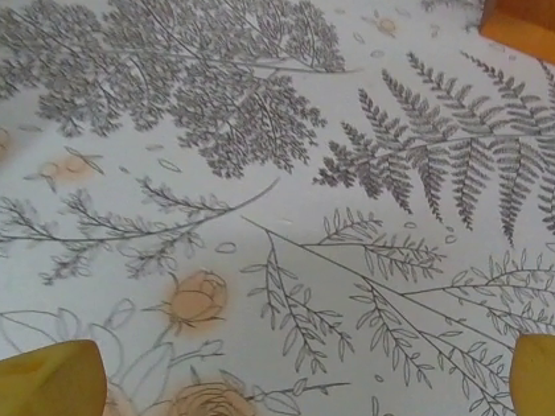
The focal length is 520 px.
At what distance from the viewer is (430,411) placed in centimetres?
17.1

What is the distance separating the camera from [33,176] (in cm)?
18.6

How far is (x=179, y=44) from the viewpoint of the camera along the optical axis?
0.730 feet

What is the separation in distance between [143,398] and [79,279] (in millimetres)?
43

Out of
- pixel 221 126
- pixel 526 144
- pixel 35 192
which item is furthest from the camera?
pixel 526 144

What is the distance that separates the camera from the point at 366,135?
0.711 ft

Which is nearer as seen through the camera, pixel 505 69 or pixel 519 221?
pixel 519 221

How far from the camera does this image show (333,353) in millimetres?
175

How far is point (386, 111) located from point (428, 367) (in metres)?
0.11

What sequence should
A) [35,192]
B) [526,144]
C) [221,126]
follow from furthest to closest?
[526,144] > [221,126] > [35,192]

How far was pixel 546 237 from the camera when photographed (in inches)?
8.20

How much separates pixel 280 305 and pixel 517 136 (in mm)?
137

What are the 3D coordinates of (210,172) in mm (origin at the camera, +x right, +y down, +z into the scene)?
(-25, -14, 198)

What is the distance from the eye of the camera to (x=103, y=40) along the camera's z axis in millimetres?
217

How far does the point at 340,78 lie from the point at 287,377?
0.13 meters

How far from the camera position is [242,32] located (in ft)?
0.76

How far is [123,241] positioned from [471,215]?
134mm

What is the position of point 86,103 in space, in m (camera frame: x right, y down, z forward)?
(-0.075, -0.041, 0.202)

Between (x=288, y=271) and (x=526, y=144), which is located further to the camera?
(x=526, y=144)

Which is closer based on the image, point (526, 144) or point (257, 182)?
point (257, 182)

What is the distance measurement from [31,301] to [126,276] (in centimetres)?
2.9

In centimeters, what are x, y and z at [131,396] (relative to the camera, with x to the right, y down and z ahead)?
(-4.3, 5.6, 16.0)

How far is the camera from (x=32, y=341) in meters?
0.16
